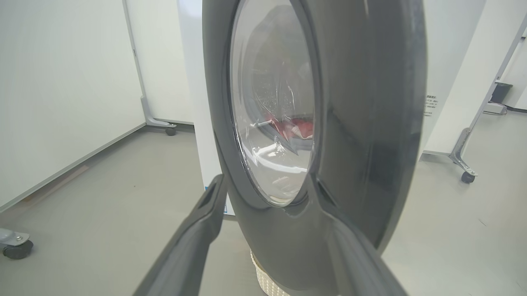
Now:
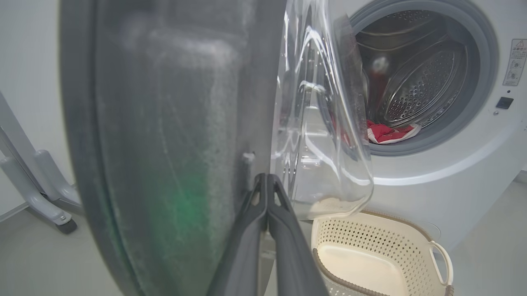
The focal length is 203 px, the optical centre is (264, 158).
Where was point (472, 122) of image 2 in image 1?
hidden
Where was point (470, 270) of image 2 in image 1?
[402, 244]
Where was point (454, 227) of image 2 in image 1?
hidden
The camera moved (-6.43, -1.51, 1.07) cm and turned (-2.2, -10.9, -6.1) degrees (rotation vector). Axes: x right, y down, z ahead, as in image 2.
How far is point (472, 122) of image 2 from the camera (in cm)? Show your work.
Match in image 1: hidden, so can't triangulate
Estimated depth ≈ 38.2 cm
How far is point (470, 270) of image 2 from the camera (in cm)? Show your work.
Match in image 1: (402, 244)
Lens distortion: too large to triangulate
Estimated depth ≈ 54.1 cm
